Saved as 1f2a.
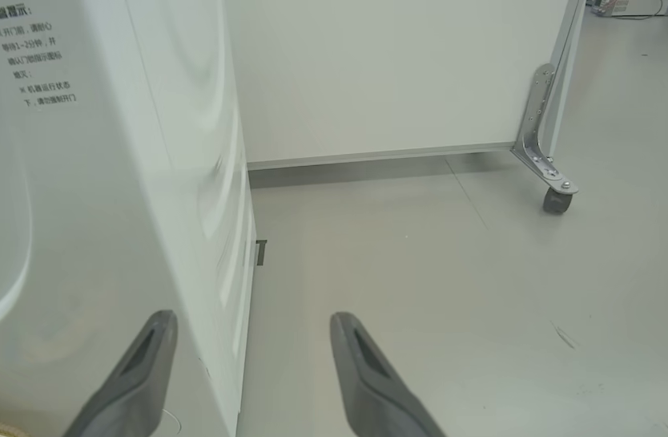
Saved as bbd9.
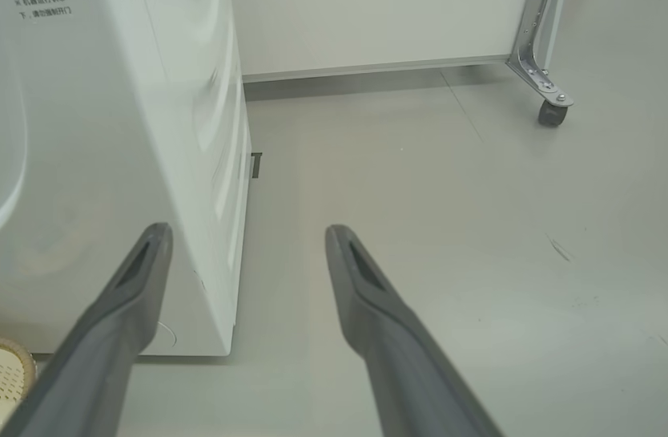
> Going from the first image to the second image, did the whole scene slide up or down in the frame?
up
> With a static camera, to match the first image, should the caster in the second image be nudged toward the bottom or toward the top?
toward the bottom
